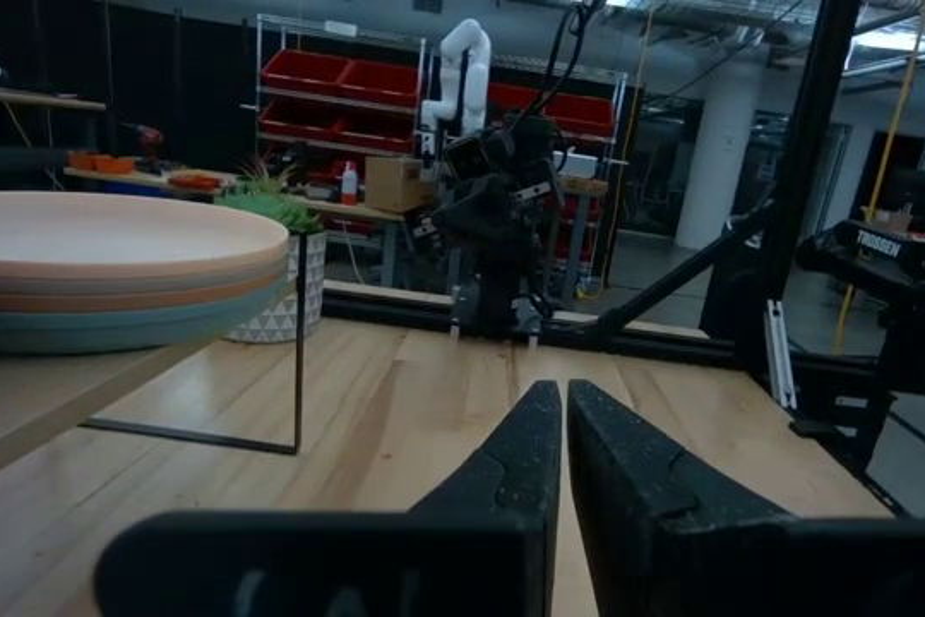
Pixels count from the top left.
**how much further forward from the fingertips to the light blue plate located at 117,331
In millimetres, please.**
Roughly 122 millimetres

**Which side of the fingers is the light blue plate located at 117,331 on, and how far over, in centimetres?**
Left by 18.3 centimetres

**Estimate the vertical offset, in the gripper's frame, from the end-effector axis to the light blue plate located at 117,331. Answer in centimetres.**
Down by 3.2 centimetres

